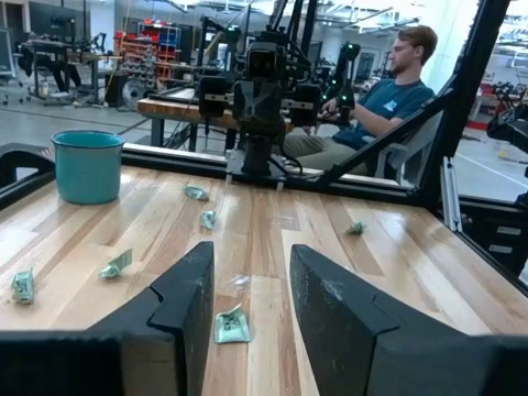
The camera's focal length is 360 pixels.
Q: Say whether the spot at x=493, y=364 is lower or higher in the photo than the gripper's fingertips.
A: Lower
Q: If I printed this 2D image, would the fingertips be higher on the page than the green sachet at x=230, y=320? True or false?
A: True
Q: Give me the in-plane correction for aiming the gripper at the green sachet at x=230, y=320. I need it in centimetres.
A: left by 0.5, then down by 17.6
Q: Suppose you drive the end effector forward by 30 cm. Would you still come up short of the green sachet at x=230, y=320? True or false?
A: False
